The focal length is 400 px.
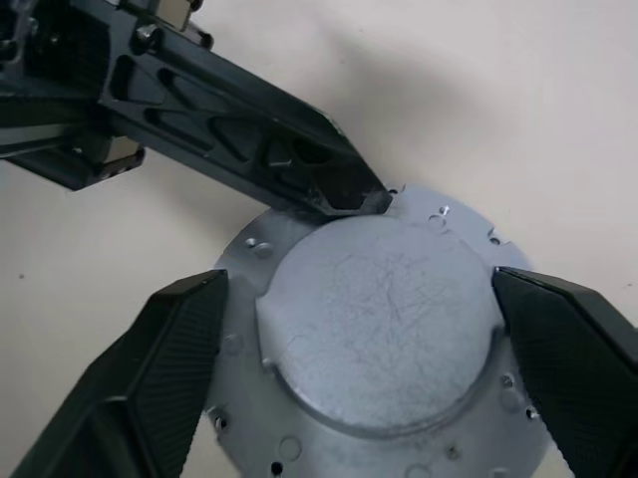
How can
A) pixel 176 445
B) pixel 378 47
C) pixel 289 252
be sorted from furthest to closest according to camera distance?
pixel 378 47 → pixel 289 252 → pixel 176 445

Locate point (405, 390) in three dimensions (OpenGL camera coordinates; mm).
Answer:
(18, -31, -80)

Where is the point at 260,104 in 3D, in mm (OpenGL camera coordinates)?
(-12, 29, -86)

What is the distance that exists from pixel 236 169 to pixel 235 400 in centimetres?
5.3

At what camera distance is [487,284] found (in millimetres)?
92

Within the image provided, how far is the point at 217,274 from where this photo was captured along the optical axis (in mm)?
92

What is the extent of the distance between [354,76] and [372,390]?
0.143 meters

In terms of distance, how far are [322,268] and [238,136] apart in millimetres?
36

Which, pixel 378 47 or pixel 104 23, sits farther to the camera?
pixel 378 47

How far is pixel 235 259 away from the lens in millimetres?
100

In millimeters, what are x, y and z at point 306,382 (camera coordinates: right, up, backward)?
(-2, -30, -81)

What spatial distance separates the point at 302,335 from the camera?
86mm

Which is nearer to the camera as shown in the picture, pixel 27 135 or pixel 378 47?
pixel 27 135

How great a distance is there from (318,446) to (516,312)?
0.051 meters

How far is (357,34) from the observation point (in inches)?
7.28

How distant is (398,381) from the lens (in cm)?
8.1

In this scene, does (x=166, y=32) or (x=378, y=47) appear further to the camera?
(x=378, y=47)

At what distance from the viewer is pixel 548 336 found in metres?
0.076

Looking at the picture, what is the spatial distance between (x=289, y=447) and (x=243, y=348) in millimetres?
23

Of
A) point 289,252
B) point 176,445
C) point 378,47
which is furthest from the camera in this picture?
point 378,47

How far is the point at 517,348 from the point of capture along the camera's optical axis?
8.6 centimetres

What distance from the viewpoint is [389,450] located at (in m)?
0.077

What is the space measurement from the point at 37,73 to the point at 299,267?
68 millimetres
